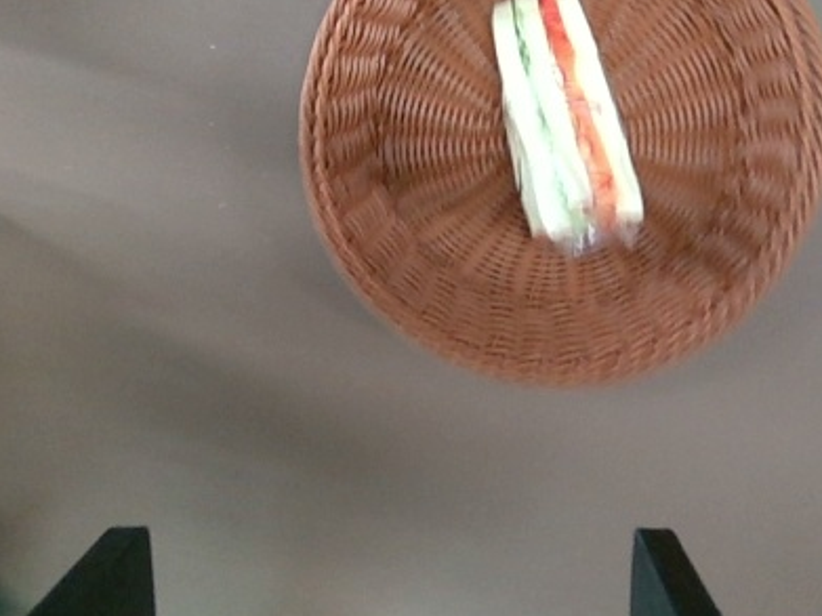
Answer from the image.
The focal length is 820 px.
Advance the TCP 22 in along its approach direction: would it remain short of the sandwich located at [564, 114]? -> nope
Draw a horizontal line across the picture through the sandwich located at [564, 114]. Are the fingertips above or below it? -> below
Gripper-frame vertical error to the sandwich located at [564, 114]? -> up: 92 mm
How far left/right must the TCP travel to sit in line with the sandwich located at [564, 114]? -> right: 66 mm
